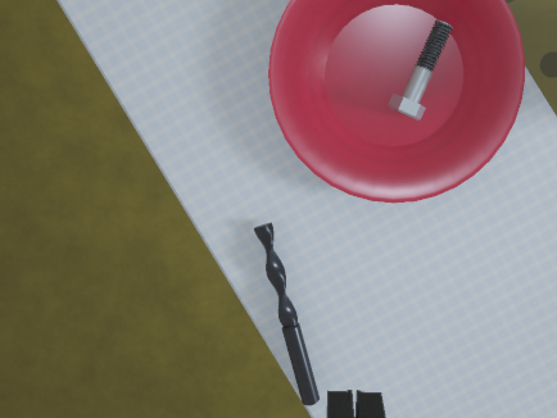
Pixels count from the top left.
Query: Which is further into the scene, the surface at (60, 271) or the bolt at (421, 73)?
Result: surface at (60, 271)
Query: Which is further into the scene, the surface at (111, 268) or the surface at (553, 41)?
Result: surface at (111, 268)
Query: Which is further into the scene, the surface at (299, 187) or the surface at (137, 355)?
Result: surface at (137, 355)
Query: Which is further into the scene, the plate at (374, 57) or the surface at (179, 307)?
Result: surface at (179, 307)
